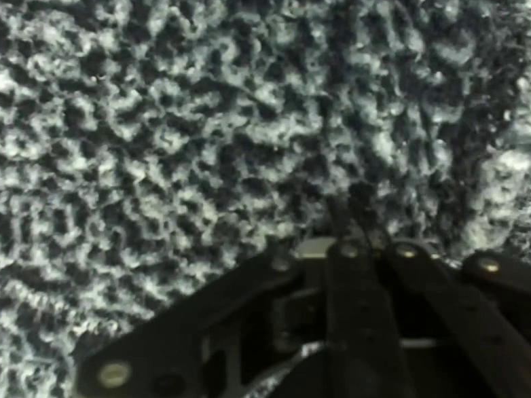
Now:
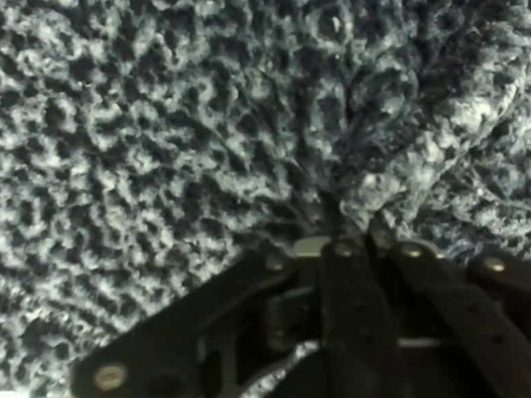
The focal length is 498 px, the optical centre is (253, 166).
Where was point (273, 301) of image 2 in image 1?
on the gripper
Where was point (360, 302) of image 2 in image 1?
on the gripper
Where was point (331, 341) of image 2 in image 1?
on the gripper
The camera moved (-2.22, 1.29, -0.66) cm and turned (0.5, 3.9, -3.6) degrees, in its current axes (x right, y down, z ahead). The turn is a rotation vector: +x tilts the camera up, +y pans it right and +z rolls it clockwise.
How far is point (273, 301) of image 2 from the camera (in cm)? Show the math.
Same point in image 1: it moves with the camera, so can't triangulate
Depth ≈ 11.6 cm
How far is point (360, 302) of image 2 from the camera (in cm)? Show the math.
Same point in image 1: it moves with the camera, so can't triangulate
Depth ≈ 9.8 cm
